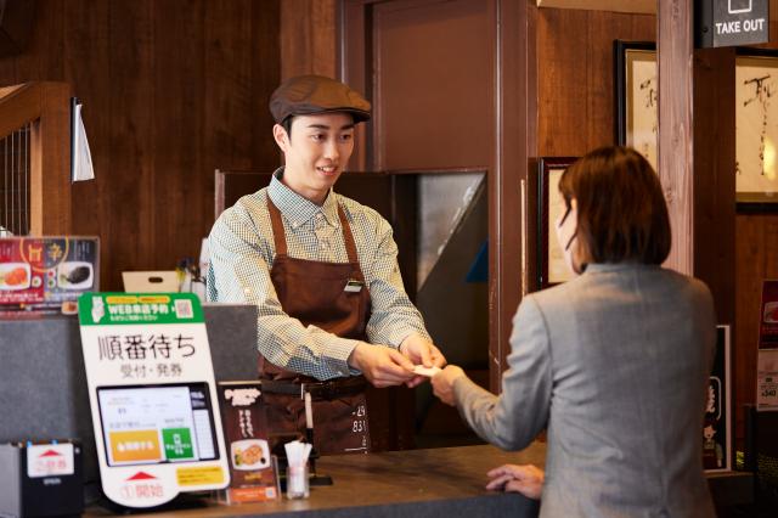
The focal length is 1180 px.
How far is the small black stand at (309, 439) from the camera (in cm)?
251.8
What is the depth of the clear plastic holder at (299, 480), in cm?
233.4
